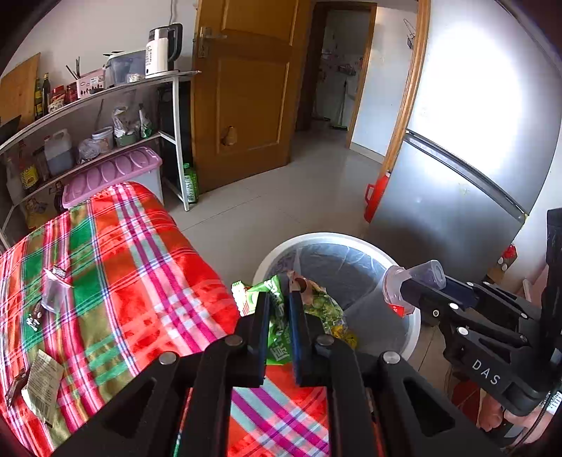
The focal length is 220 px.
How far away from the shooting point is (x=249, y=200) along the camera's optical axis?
124.2 centimetres

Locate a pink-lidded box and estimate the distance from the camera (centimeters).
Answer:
(112, 172), 75.2 centimeters

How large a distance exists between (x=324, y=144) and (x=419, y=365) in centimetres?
232.0

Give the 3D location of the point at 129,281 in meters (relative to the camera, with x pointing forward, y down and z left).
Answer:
(0.191, 0.042, 0.160)

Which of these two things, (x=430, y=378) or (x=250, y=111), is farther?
(x=250, y=111)

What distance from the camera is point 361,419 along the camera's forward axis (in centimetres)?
3.9

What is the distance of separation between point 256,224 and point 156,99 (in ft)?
3.173

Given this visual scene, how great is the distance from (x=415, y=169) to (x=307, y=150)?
5.356ft

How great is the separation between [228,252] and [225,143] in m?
0.653

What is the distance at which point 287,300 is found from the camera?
117 mm

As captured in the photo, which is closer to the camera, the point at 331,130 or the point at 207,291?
the point at 207,291

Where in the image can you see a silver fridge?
(467, 175)

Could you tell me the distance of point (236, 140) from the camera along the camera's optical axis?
117.8cm

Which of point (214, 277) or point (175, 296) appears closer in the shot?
point (175, 296)

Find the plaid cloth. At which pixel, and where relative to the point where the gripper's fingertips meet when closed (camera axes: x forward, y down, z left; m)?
[140, 266], offset (0.075, -0.007, 0.153)

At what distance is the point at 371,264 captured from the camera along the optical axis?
1.128 ft

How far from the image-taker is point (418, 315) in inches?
9.70

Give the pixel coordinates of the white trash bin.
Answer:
(415, 327)

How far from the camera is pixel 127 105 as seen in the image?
672 millimetres

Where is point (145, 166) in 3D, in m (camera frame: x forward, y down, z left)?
(0.806, -0.344, 0.598)

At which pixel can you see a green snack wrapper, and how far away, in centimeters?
[277,327], 11.3 centimeters

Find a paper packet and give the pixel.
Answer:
(44,386)

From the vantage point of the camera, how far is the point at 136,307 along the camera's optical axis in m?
0.171
